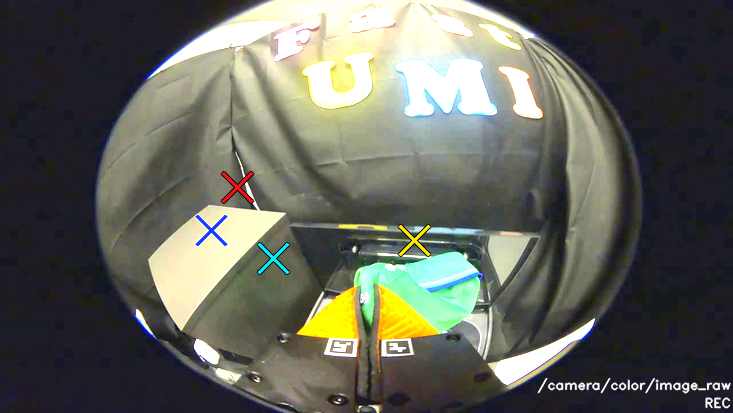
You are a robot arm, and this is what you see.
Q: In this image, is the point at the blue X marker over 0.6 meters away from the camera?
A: No.
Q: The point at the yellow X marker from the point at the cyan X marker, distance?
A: 0.236 meters.
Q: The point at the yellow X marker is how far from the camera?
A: 0.240 meters.
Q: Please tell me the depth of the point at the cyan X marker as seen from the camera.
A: 0.284 meters.
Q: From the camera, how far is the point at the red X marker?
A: 0.824 meters.
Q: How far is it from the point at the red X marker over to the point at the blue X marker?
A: 0.679 meters.
